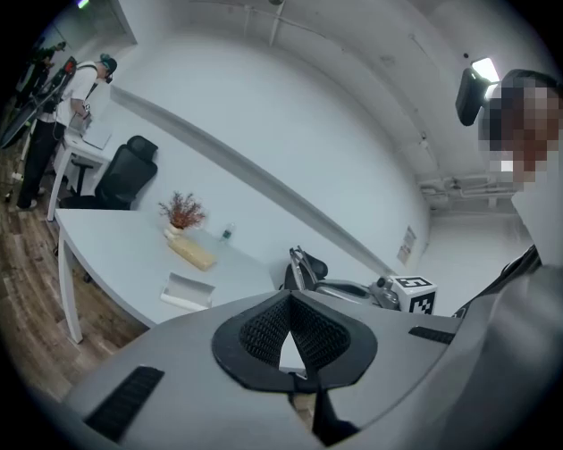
### Do you have the small dried plant in sight? Answer yes or no.
Yes.

